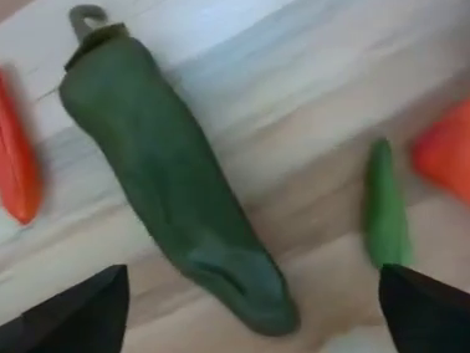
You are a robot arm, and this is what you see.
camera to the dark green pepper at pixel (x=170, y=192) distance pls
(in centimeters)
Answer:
13.3
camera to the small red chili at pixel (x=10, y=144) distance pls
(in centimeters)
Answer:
15.0
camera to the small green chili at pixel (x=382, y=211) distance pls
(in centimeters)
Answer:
14.8
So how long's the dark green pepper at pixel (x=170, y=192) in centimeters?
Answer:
14.3
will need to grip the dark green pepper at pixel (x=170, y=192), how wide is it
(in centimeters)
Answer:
3.3
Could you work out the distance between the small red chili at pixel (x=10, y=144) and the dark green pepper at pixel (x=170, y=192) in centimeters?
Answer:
6.7
